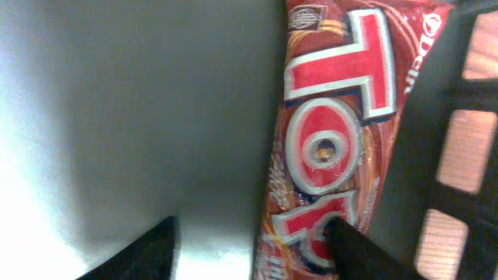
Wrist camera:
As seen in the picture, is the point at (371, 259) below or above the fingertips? Below.
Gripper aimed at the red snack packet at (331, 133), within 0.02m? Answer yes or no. No.
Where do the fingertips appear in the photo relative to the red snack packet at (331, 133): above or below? Below.
